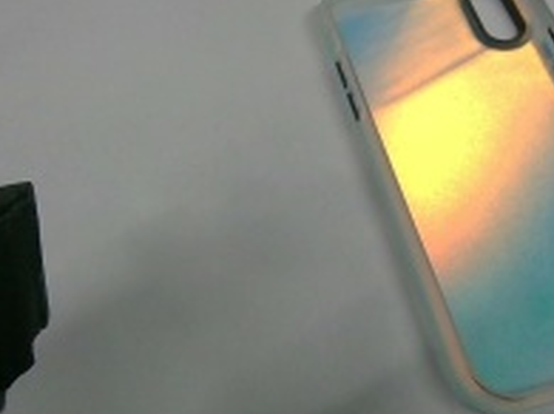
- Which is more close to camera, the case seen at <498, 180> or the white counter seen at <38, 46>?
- the case
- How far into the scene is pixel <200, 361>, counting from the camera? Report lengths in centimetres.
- ~16.4 cm
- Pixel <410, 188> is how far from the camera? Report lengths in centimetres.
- ~18.5 cm
